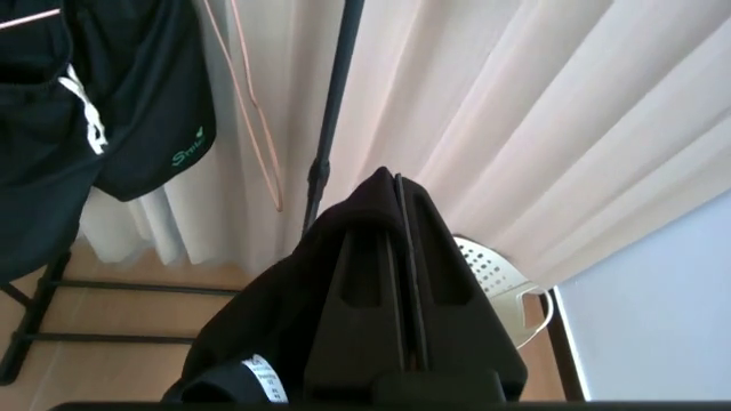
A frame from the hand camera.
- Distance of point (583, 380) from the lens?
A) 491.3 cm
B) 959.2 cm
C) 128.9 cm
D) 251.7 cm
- C
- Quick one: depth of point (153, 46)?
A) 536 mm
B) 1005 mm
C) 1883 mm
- A
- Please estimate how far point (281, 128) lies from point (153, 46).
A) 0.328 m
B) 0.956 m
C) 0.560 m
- A
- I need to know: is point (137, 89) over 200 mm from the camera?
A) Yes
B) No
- A
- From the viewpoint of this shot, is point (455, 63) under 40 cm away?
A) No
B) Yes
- A
